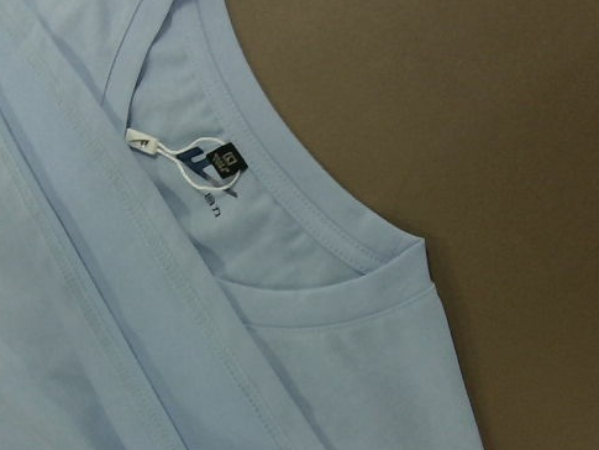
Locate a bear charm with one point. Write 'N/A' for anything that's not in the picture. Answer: N/A
Determine whether the round collar at (x=287, y=198) is located at a distance greater than 0.5 metres from the camera. Write 'N/A' for anything that's not in the picture. Answer: no
